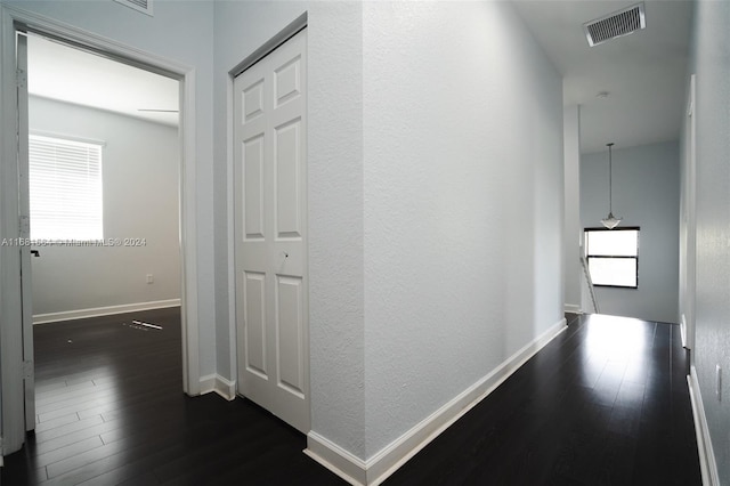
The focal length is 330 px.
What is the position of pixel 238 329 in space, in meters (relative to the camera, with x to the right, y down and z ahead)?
(-0.86, 0.59, 2.22)

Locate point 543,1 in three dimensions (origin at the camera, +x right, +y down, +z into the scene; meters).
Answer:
(1.47, -1.99, 2.69)

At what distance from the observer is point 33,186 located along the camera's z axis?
14.5ft

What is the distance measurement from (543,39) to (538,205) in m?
1.64

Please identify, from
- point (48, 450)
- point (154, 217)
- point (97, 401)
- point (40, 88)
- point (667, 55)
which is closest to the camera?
point (48, 450)

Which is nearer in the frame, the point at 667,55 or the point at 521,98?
the point at 521,98

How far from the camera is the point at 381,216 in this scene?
1.49 meters

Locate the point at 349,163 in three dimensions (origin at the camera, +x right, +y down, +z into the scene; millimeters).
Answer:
(-68, -351, 1441)

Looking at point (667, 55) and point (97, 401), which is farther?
point (667, 55)

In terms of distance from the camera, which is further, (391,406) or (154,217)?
(154,217)

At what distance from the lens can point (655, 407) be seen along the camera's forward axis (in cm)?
206

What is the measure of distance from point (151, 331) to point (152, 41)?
3219 millimetres

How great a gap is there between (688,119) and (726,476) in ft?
11.4

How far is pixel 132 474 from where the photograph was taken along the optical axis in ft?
4.91

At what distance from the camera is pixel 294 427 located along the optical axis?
5.93ft

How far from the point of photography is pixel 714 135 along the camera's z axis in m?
1.53

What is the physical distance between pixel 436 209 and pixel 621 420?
166 cm

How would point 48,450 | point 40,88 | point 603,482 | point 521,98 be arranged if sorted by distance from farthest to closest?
point 40,88
point 521,98
point 48,450
point 603,482

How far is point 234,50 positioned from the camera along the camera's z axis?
2170 millimetres

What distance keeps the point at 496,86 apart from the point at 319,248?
1941 mm

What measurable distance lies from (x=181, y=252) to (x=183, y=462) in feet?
4.20

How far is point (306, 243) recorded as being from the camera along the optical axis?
5.55 feet

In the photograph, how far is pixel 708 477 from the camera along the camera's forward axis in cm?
140
